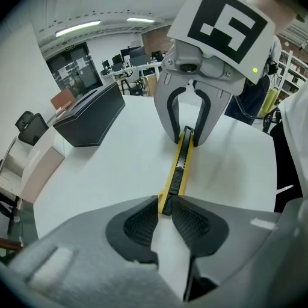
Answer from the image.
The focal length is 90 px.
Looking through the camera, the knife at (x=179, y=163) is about 5.6 inches away.
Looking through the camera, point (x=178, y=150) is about 5.8 inches away.
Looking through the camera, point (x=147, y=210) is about 3.2 inches away.
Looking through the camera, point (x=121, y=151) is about 7.5 inches away.
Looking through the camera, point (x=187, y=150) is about 5.8 inches away.
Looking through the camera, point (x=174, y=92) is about 4.2 inches away.
